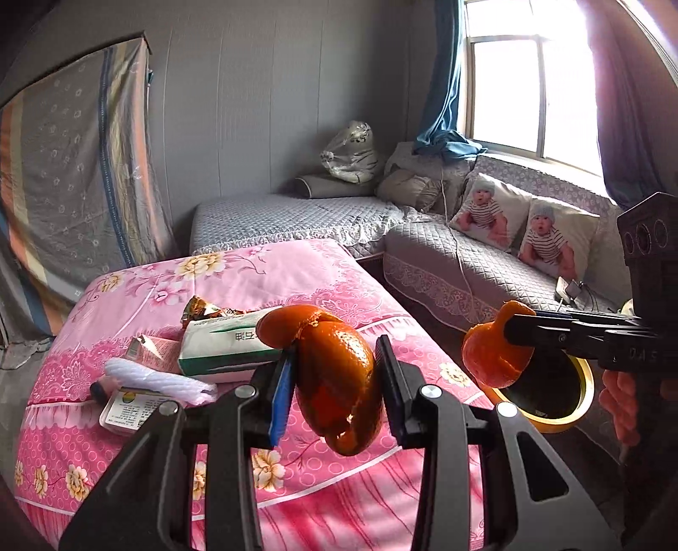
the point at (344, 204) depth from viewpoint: 1.705 m
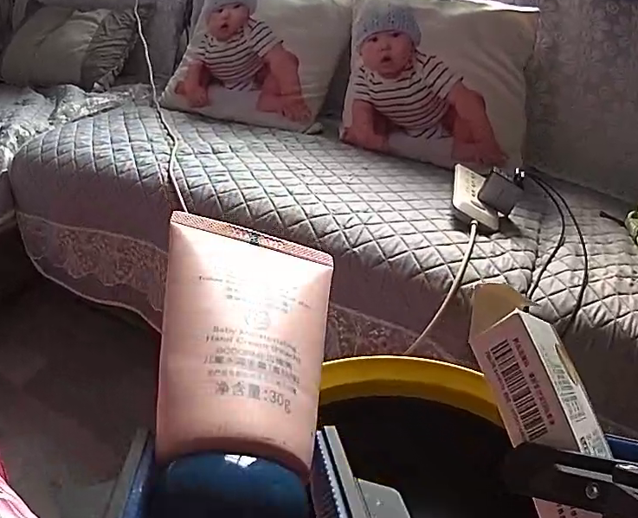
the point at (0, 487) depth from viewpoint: 0.269 m
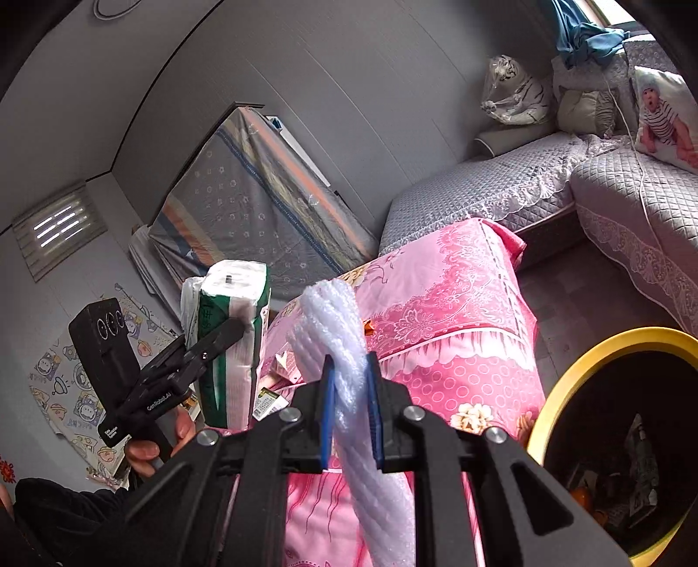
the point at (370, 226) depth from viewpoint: 2.086 m
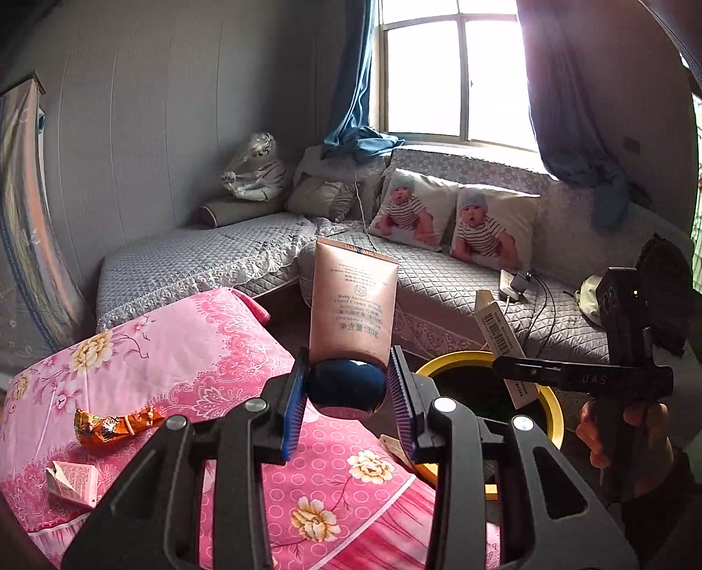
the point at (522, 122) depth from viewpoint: 1.253 m
